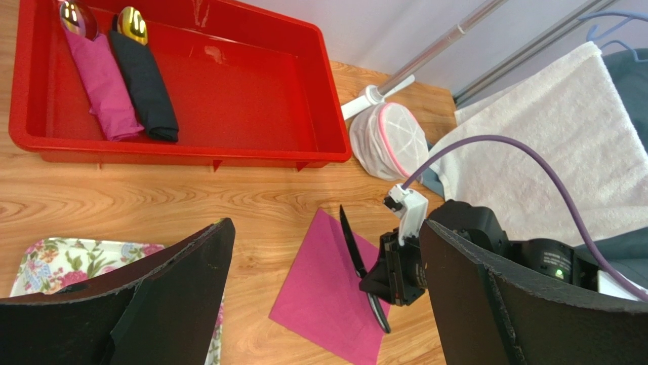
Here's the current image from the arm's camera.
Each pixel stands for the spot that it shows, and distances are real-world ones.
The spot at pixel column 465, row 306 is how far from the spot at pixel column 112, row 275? Roughly 10.0cm.
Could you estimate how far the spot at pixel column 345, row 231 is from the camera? Roughly 54.9cm.
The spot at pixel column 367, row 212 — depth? Roughly 64.3cm.
